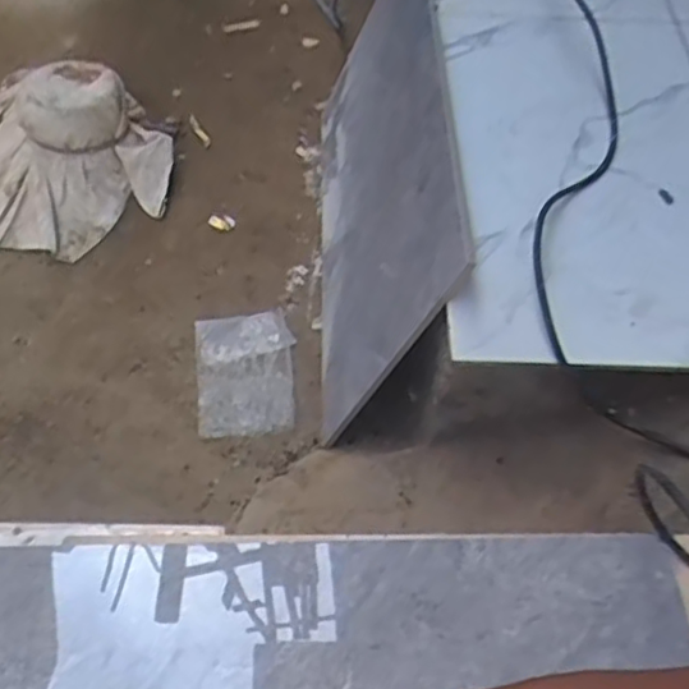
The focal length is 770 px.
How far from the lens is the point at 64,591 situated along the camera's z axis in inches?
20.28

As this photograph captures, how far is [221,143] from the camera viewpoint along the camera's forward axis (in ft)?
3.929

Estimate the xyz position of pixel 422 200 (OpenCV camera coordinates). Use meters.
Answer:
(0.075, -0.139, 0.771)

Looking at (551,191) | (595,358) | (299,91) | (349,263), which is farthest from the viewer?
(299,91)

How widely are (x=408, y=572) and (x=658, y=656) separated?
175 mm

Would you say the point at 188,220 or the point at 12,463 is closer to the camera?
the point at 12,463

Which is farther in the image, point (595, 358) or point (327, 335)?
point (327, 335)

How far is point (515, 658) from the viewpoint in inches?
19.89

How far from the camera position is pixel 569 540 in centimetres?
56.1

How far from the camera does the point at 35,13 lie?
1.376m

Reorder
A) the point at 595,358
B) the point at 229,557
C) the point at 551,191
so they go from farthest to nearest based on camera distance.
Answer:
the point at 551,191 > the point at 595,358 > the point at 229,557

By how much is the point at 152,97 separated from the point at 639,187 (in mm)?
797

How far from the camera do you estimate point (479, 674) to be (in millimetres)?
499

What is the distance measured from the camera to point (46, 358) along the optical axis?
36.73 inches

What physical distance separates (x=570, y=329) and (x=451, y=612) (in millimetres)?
266

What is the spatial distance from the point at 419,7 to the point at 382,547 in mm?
685

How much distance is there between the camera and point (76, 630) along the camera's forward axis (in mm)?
499

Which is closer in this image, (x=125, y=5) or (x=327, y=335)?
(x=327, y=335)

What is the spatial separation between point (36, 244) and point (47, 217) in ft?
0.126

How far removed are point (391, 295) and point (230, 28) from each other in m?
0.780

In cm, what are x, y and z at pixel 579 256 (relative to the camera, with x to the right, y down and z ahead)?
(21.3, -7.9, 72.1)

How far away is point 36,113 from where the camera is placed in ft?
3.256

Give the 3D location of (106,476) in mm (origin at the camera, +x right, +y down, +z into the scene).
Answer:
(-261, 145, 834)
